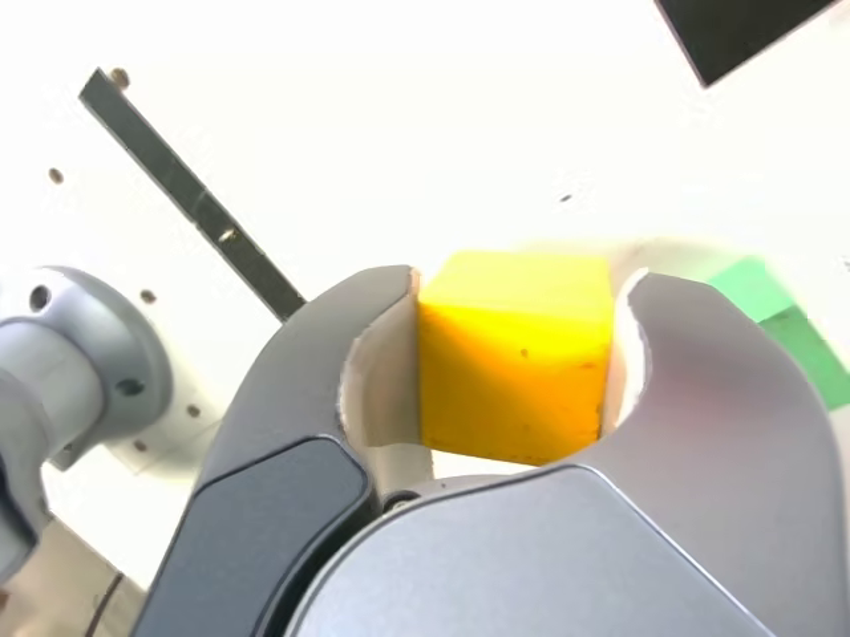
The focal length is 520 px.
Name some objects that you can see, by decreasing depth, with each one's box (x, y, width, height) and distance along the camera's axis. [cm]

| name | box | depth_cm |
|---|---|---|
| black strip | [80, 69, 224, 252] | 21.3 |
| green block | [708, 257, 142, 153] | 18.3 |

